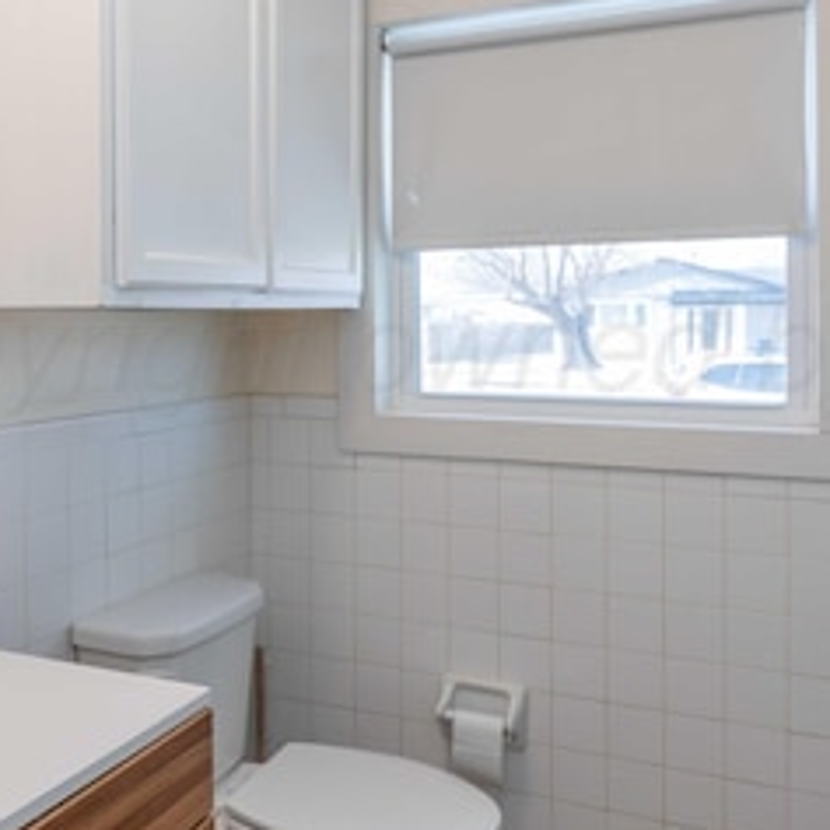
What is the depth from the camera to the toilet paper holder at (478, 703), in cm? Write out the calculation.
Opposite edges: (437, 702), (525, 715)
Actual span across the line of sight ≈ 19.0 cm
Span in pixels = √((525 - 437)² + (715 - 702)²) = 89 px
Focal length ≈ 1010 px
Depth = focal length · actual span / span in pixels = 1010 · 19.0 / 89 = 215.6 cm
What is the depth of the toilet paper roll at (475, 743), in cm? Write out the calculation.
Opposite edges: (478, 711), (478, 781)
Actual span across the line of sight ≈ 14.5 cm
Span in pixels = 781 - 711 = 70 px
Depth = focal length · actual span / span in pixels = 1010 · 14.5 / 70 = 209.2 cm
